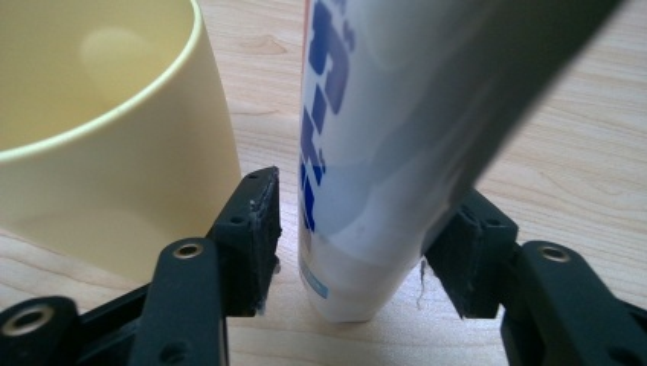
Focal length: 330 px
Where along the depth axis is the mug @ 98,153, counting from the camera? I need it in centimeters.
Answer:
7.2 cm
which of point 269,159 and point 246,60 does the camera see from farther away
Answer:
point 246,60
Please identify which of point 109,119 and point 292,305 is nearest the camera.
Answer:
point 109,119
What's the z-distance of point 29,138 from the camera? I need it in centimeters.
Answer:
12.2 cm
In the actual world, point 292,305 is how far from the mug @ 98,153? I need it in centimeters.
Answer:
10.2 cm
